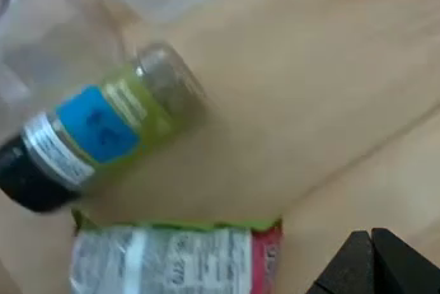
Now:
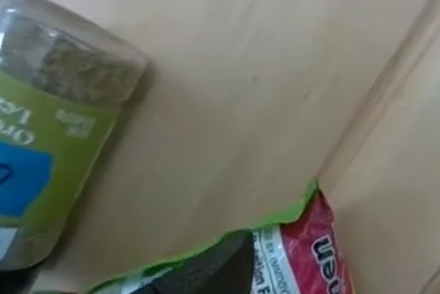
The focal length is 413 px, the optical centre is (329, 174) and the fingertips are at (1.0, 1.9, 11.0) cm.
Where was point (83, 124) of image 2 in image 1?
[166, 128]
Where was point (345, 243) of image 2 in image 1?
[283, 253]
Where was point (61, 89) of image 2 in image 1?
[166, 104]
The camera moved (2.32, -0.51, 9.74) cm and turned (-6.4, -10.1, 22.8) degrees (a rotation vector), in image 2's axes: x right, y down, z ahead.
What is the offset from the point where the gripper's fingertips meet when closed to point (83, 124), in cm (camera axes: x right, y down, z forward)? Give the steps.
Match in image 1: (166, 128)
Lens distortion: small
Corrected for the turn = (166, 128) rotated by (6.4, 10.1, -22.8) degrees = (229, 136)
Shift in x = 229 − 83 = 146 px
Pixels from centre = 229 − 329 = -100 px
Depth = (focal length × move right − pixels from centre × move ahead) / shift = (413 × 2.32 − (-100) × 9.74) / 146 = (958.16 − (-974)) / 146 = 1932.16 / 146 = 13.2 cm
Right of the camera = (x − centre x) × depth / focal length = (83 − 329) × 13.2 / 413 = -7.9 cm
Down from the camera = (y − centre y) × depth / focal length = (124 − 174) × 13.2 / 413 = -1.6 cm
Offset = (right, down, depth) − fingertips = (-7.9, -1.6, 13.2) − (1.0, 1.9, 11.0) = (-8.9, -3.5, 2.2) cm
Is that point where the fingertips would close? no
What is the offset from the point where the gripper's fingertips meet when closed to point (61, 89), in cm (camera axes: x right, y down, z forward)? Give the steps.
Match in image 1: (166, 104)
Lens distortion: small
Corrected for the turn = (166, 104) rotated by (6.4, 10.1, -22.8) degrees = (220, 115)
Shift in x = 220 − 61 = 159 px
Pixels from centre = 220 − 329 = -109 px
Depth = (focal length × move right − pixels from centre × move ahead) / shift = (413 × 2.32 − (-109) × 9.74) / 159 = (958.16 − (-1061.66)) / 159 = 2019.82 / 159 = 12.7 cm
Right of the camera = (x − centre x) × depth / focal length = (61 − 329) × 12.7 / 413 = -8.2 cm
Down from the camera = (y − centre y) × depth / focal length = (89 − 174) × 12.7 / 413 = -2.6 cm
Offset = (right, down, depth) − fingertips = (-8.2, -2.6, 12.7) − (1.0, 1.9, 11.0) = (-9.2, -4.5, 1.7) cm
Is that point where the fingertips would close? no
